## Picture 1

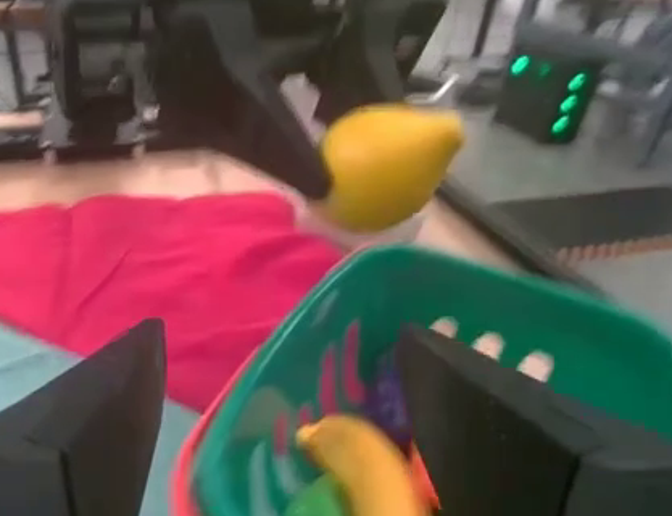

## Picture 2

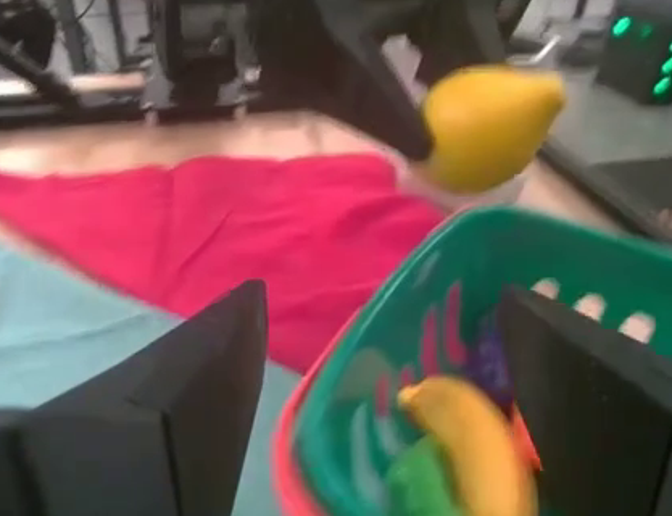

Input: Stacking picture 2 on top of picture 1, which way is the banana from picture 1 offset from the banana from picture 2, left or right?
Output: Left
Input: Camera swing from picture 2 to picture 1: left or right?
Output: Right
